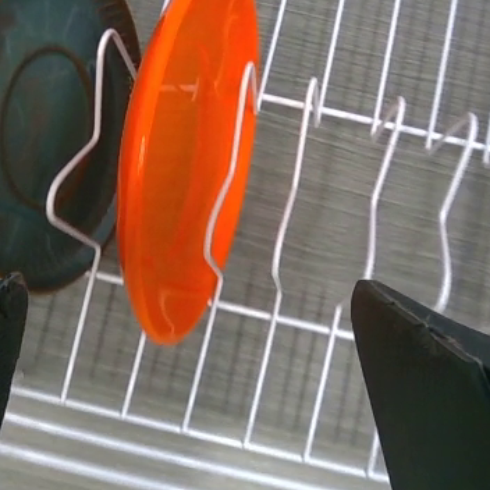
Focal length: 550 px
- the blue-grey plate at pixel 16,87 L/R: left
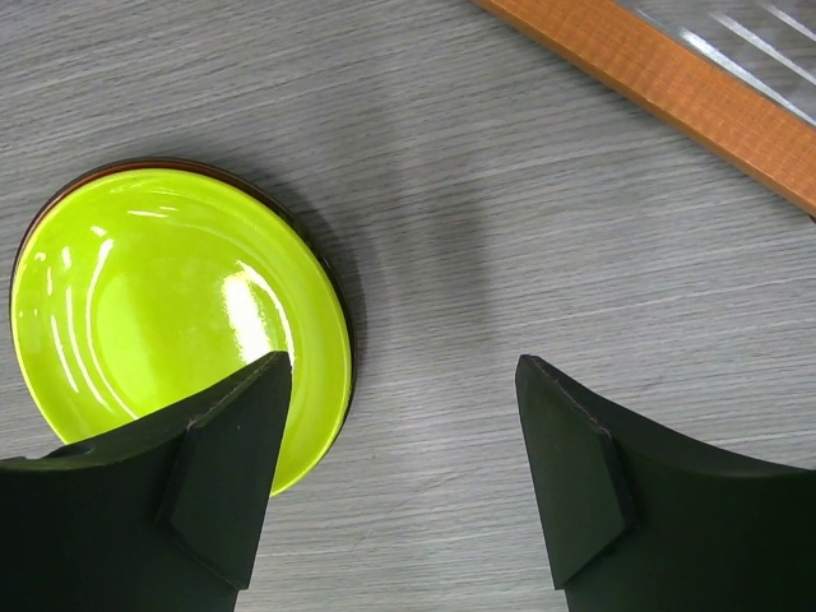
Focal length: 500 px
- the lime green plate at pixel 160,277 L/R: left
